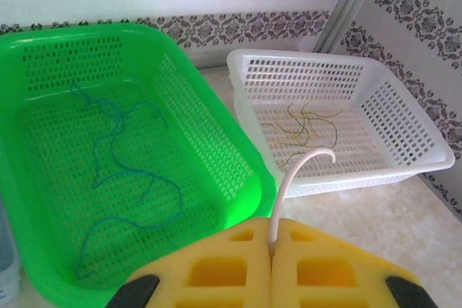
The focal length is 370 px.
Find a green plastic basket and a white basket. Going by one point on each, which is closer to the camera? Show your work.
Green plastic basket: pixel (45, 80), depth ≈ 51.8 cm
White basket: pixel (389, 142), depth ≈ 69.3 cm
Depths: 51.8 < 69.3
Answer: green plastic basket
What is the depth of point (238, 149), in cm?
47.7
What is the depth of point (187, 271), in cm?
6.7
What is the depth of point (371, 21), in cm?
80.3
